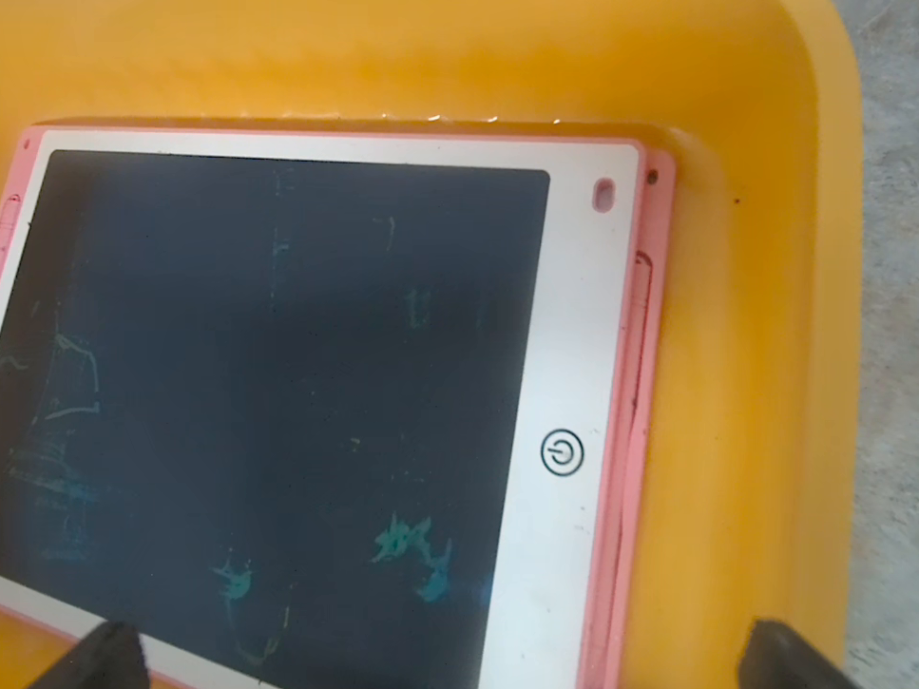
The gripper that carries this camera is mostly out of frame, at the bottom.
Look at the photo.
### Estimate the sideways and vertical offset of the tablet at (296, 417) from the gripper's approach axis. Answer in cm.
left by 5.6, down by 4.4

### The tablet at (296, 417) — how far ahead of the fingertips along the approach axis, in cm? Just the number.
11.4

